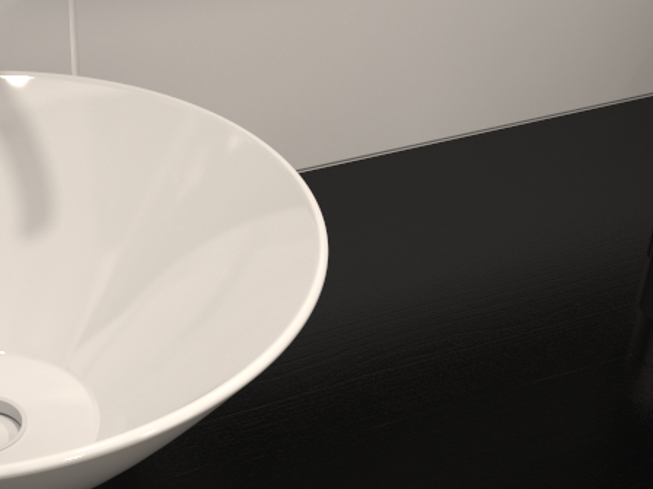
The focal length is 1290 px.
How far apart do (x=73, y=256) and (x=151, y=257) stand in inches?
3.2

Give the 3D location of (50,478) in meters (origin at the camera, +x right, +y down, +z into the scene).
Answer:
(-0.17, 0.14, 0.77)

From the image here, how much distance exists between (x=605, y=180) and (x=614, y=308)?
0.27 metres

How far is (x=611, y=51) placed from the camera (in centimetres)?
167

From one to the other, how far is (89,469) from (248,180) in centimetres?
37

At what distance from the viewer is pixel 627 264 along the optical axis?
138cm

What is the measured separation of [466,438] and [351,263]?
29 centimetres

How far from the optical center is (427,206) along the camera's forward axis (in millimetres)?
1457

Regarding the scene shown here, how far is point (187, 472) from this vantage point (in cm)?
106

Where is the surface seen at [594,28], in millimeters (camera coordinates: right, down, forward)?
(333, -268, 1632)

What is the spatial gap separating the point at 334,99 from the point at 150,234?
0.42m

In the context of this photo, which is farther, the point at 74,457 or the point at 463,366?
the point at 463,366

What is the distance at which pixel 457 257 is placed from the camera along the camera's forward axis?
137cm

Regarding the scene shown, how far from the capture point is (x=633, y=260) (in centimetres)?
139

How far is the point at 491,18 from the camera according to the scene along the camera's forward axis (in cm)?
154

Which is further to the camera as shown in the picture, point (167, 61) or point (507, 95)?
point (507, 95)

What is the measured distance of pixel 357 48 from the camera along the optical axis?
146cm

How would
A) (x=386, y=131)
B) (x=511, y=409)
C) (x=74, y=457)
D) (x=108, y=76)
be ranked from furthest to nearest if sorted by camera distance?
(x=386, y=131), (x=108, y=76), (x=511, y=409), (x=74, y=457)

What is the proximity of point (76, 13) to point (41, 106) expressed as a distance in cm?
13

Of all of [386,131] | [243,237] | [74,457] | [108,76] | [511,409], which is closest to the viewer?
[74,457]

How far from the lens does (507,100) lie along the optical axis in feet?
5.31

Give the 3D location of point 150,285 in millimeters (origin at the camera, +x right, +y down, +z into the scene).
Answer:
(-154, 35, 1115)

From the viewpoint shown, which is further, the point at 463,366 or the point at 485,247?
the point at 485,247
